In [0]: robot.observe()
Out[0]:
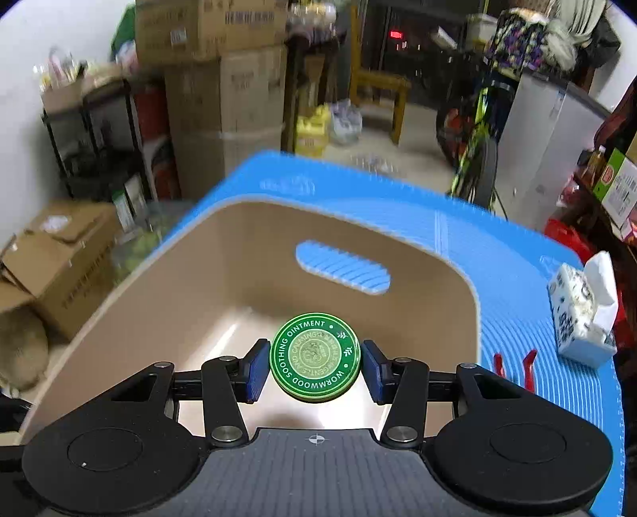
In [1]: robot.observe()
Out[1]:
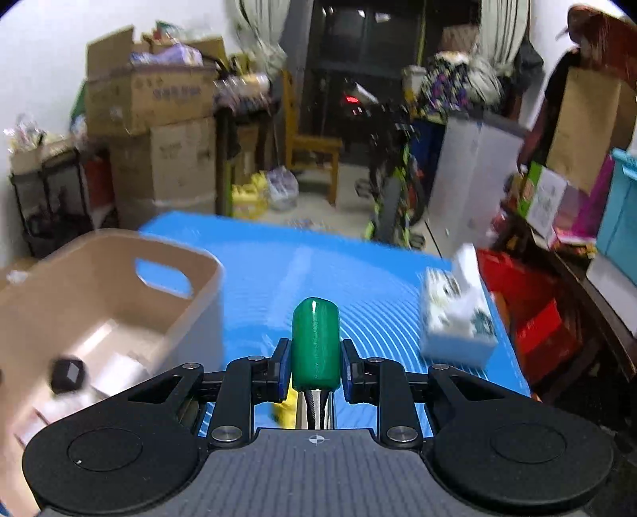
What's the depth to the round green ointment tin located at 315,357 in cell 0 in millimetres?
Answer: Close to 124 mm.
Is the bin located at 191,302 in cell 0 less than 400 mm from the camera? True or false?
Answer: true
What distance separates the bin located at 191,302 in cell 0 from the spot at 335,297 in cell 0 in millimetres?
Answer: roughly 122 mm
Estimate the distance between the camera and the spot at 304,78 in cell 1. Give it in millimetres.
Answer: 2080 mm, roughly.
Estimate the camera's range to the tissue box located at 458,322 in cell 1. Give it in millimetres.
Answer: I'd say 310 mm.
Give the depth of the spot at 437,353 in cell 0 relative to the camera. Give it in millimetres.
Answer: Roughly 202 mm.
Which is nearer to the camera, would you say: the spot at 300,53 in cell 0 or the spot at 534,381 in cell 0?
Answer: Pretty sure it's the spot at 534,381 in cell 0.
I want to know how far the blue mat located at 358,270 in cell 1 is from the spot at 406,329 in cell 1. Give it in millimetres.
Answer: 144 mm or so.
